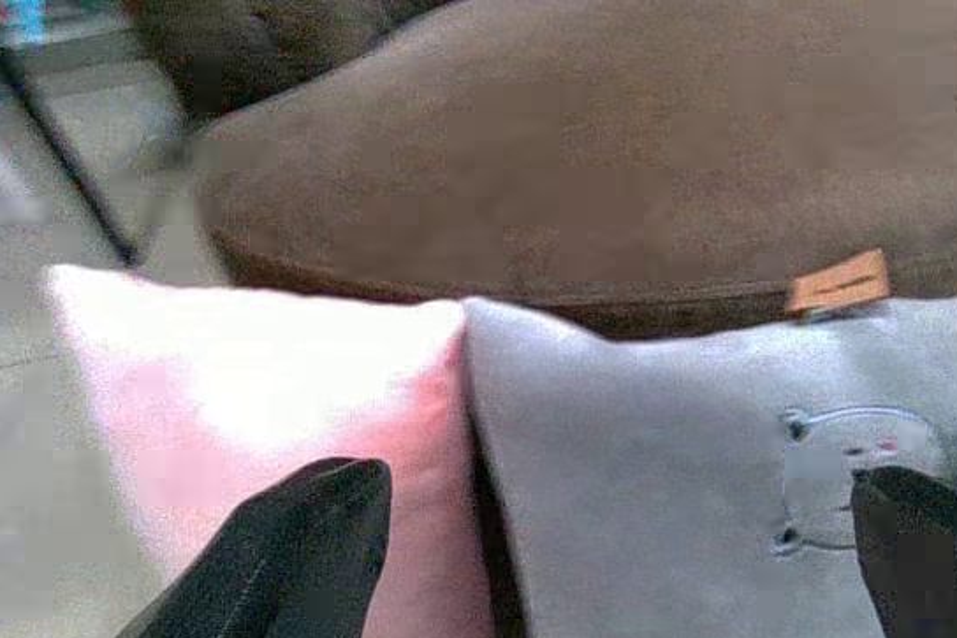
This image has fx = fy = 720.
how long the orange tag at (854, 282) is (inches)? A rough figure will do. 2 inches
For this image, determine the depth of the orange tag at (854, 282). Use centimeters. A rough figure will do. 36 centimeters
